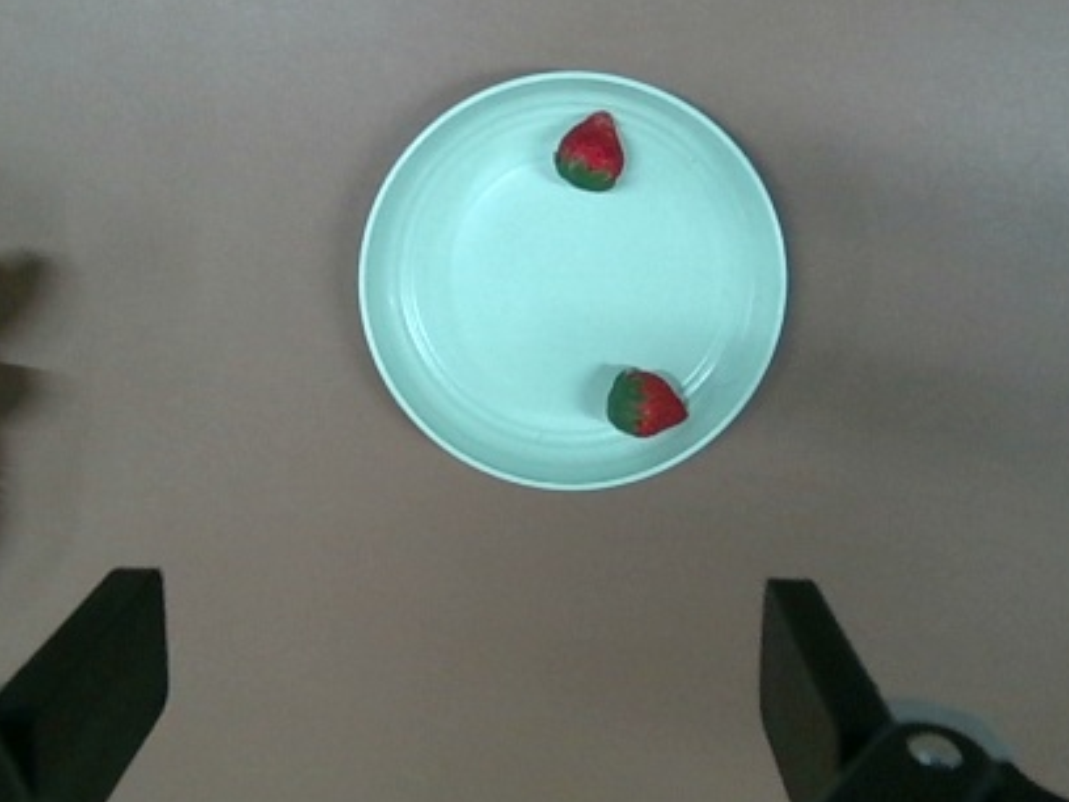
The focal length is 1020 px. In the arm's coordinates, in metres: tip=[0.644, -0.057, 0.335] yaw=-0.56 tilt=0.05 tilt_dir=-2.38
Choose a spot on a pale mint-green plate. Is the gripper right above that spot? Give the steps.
Pale mint-green plate: pixel (512, 286)
Going straight down, the gripper lands at: (517, 289)
Error right in the image ≈ -0.003 m
Error up in the image ≈ 0.001 m
Image right, in the arm's axes = (cos(yaw), sin(yaw)) = (cos(-0.56), sin(-0.56)) = (0.847, -0.531)
Image up, in the arm's axes = (-sin(yaw), cos(yaw)) = (0.531, 0.847)
Move = error right × image right + error up × image up = -0.003 × (0.847, -0.531) + 0.001 × (0.531, 0.847) = (-0.002, 0.002) m
Target = tip + move = (0.644, -0.057) + (-0.002, 0.002) = (0.642, -0.055) m
Length of the move = √((-0.002)² + 0.002²) = 0.003 m
Lined up (within 0.02 m)? 0.003 < 0.02, so yes
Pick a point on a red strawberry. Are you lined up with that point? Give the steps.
Red strawberry: pixel (588, 155)
Going straight down, the gripper lands at: (517, 289)
Error right in the image ≈ 0.034 m
Error up in the image ≈ 0.065 m
Image right, in the arm's axes = (cos(yaw), sin(yaw)) = (cos(-0.56), sin(-0.56)) = (0.847, -0.531)
Image up, in the arm's axes = (-sin(yaw), cos(yaw)) = (0.531, 0.847)
Move = error right × image right + error up × image up = 0.034 × (0.847, -0.531) + 0.065 × (0.531, 0.847) = (0.063, 0.037) m
Target = tip + move = (0.644, -0.057) + (0.063, 0.037) = (0.707, -0.020) m
Length of the move = √(0.063² + 0.037²) = 0.073 m
Lined up (within 0.02 m)? 0.073 ≥ 0.02, so no
